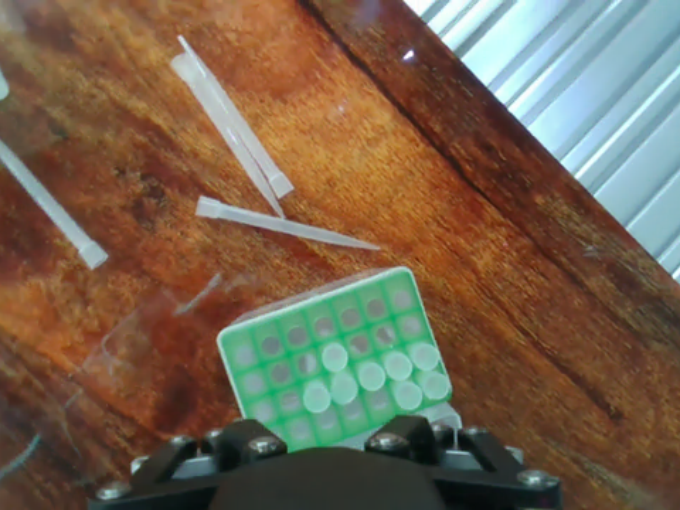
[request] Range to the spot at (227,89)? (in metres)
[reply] roughly 0.51 metres
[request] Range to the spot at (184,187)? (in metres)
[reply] roughly 0.51 metres
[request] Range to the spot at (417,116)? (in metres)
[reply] roughly 0.53 metres
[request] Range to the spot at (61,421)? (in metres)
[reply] roughly 0.50 metres
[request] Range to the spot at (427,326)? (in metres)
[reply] roughly 0.39 metres
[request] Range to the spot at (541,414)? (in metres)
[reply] roughly 0.54 metres
